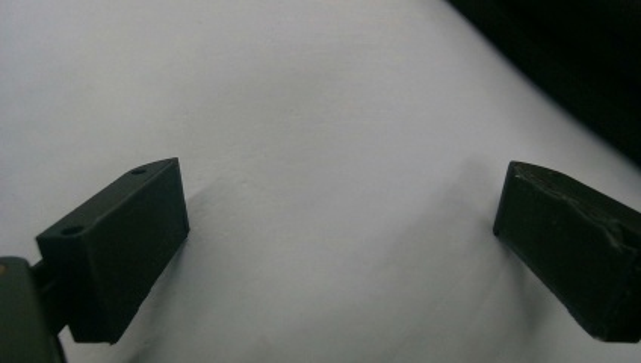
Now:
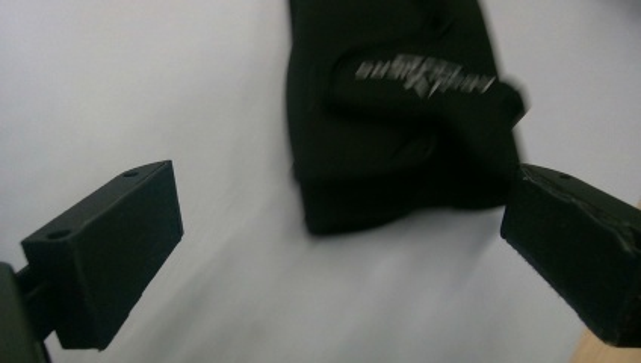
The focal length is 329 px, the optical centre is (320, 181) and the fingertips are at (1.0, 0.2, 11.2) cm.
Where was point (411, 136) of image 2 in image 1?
[539, 63]
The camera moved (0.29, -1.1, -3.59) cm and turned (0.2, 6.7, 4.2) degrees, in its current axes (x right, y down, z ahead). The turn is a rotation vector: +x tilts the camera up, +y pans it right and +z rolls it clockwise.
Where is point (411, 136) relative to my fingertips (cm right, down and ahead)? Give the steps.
Same point in image 1: (539, 63)
Lens distortion: small
Without the rotation = (539, 63) rotated by (-0.2, -6.7, -4.2) degrees = (479, 59)
Parallax in y = 59 − 136 = -77 px
Pixels from centre = 59 − 181 = -122 px
Depth = (focal length × move down − pixels from centre × move ahead) / parallax = (329 × (-1.1) − (-122) × (-3.59)) / (-77) = (-361.9 − 437.98) / (-77) = -799.88 / (-77) = 10.4 cm
Right of the camera = (x − centre x) × depth / focal length = (411 − 320) × 10.4 / 329 = 2.9 cm
Down from the camera = (y − centre y) × depth / focal length = (136 − 181) × 10.4 / 329 = -1.4 cm
Offset = (right, down, depth) − fingertips = (2.9, -1.4, 10.4) − (1.0, 0.2, 11.2) = (1.9, -1.6, -0.8) cm
Between the fingers? maybe
